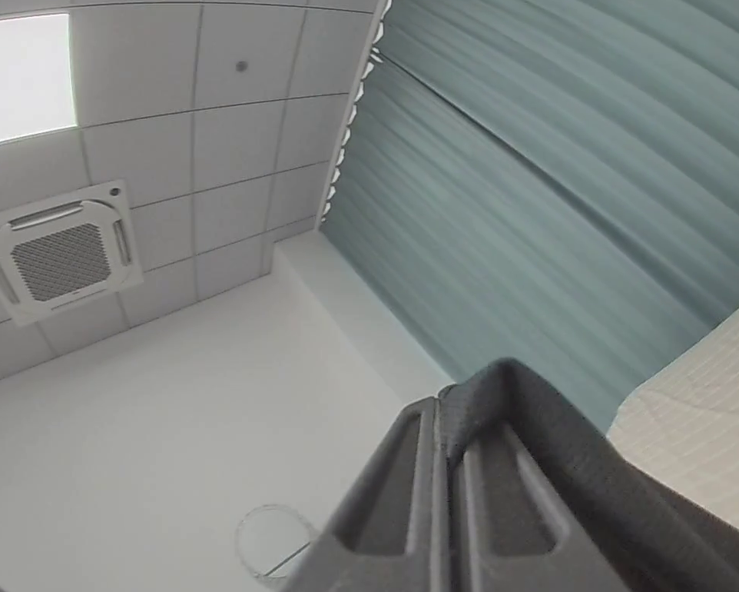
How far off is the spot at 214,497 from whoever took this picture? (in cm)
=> 258.0 cm.
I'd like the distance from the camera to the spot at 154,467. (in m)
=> 2.578 m.
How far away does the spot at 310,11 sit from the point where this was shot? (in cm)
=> 189.3 cm.
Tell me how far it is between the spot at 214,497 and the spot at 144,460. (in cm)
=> 53.3 cm.
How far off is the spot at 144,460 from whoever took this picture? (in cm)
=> 258.4 cm.
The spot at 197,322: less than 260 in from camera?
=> Yep.
